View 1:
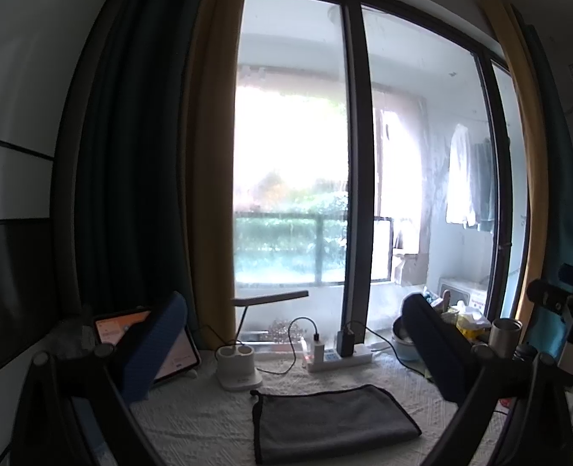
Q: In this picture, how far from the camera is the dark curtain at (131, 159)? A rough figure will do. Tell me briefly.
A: Estimated at 546 millimeters.
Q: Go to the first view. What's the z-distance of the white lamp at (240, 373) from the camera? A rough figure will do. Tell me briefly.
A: It's about 566 millimeters away.
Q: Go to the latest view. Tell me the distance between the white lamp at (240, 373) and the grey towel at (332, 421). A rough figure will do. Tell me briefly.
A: About 254 millimeters.
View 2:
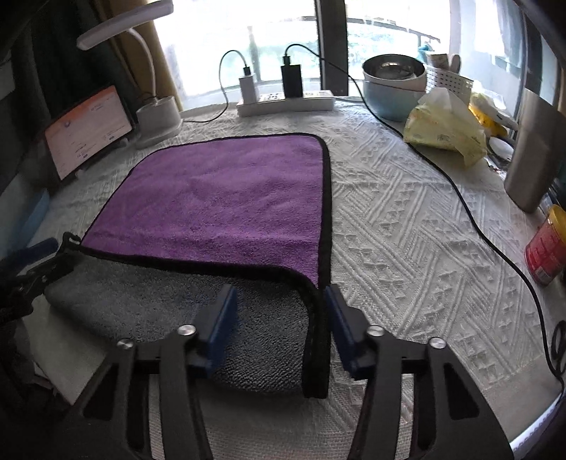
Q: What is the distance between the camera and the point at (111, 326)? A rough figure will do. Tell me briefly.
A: 112 millimeters from the camera.
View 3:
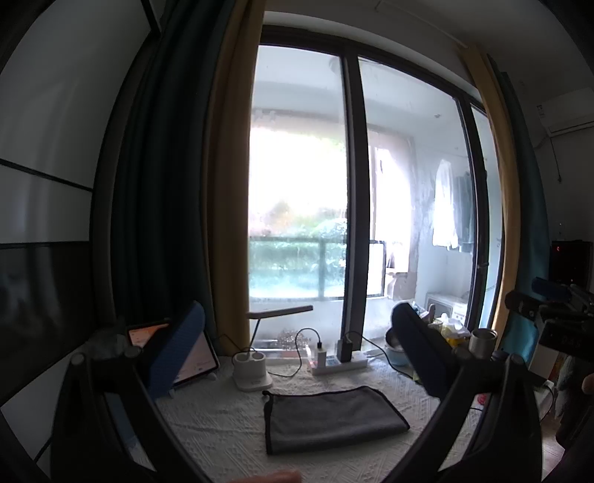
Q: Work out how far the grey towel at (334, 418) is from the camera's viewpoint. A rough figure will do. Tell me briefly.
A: 392 millimeters.
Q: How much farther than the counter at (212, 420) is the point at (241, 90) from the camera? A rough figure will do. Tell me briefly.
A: Looks like 215 millimeters.
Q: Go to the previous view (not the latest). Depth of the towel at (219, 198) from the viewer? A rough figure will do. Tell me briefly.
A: I'd estimate 206 millimeters.
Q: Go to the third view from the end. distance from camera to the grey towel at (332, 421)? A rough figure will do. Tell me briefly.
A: It's about 414 millimeters away.
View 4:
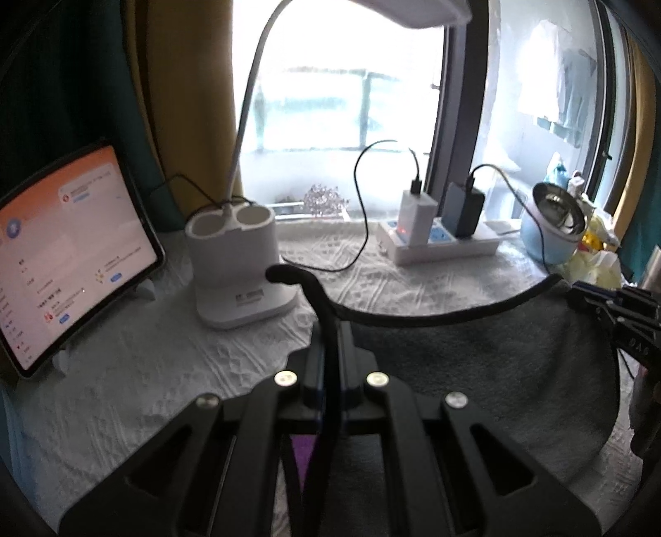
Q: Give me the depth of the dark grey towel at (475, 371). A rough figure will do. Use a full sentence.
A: The camera is 124 millimeters from the dark grey towel at (475, 371).
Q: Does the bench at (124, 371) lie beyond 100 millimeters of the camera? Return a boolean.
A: True
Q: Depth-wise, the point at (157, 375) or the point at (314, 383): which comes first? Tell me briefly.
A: The point at (314, 383) is nearer.
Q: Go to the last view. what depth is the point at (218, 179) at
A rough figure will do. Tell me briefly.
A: 294 millimeters from the camera.
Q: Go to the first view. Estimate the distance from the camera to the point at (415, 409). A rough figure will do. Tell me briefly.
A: The depth is 418 millimeters.
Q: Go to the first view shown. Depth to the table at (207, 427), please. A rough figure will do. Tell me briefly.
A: It's 380 millimeters away.
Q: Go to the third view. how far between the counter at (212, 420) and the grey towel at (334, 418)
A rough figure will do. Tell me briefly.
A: About 274 millimeters.
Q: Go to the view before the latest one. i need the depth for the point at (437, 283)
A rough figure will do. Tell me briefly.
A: About 988 millimeters from the camera.
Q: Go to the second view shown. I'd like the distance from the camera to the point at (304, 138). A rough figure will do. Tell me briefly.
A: It's roughly 274 millimeters from the lens.
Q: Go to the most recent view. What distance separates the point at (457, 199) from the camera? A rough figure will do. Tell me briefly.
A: Somewhere near 294 millimeters.
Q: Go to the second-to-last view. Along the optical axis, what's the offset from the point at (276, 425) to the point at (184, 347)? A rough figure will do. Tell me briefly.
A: About -283 millimeters.
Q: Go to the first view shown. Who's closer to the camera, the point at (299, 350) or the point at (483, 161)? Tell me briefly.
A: Looks like the point at (299, 350).
